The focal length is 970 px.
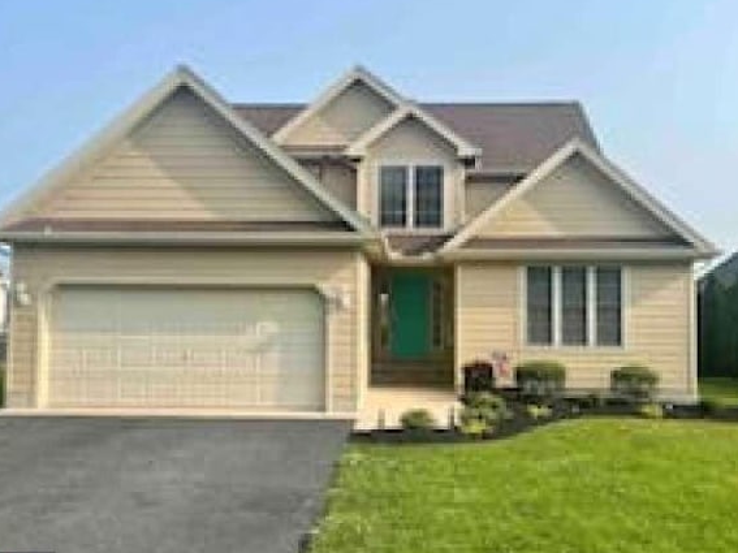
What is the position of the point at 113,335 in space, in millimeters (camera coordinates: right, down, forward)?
(-4374, 1004, 16715)

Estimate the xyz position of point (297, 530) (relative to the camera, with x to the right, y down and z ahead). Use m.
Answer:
(-0.63, 2.22, 8.53)

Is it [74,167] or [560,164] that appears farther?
[560,164]

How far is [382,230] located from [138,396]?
7924 mm

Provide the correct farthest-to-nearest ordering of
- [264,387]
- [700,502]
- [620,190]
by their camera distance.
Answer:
[620,190] > [264,387] > [700,502]

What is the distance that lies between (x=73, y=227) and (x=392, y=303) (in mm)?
8931

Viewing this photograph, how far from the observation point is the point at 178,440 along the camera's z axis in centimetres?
1350

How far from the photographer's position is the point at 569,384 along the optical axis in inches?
803

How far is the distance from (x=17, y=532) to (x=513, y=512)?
442 centimetres

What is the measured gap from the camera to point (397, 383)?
897 inches

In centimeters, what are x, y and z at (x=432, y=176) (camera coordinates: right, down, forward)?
(150, -236, 2296)

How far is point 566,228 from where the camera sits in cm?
2099

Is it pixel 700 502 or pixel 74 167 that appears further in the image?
pixel 74 167

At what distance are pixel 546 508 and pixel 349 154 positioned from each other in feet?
47.9

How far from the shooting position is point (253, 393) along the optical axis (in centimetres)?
1657

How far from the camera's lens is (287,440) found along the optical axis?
44.2 ft

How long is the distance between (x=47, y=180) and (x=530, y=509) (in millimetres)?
11341

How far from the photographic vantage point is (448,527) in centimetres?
851

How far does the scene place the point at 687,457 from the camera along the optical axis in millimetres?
12070

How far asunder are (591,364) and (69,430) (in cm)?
1089

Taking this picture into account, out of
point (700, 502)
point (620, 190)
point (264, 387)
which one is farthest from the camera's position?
point (620, 190)

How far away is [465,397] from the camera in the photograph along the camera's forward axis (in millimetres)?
18535

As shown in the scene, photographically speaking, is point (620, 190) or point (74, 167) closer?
point (74, 167)
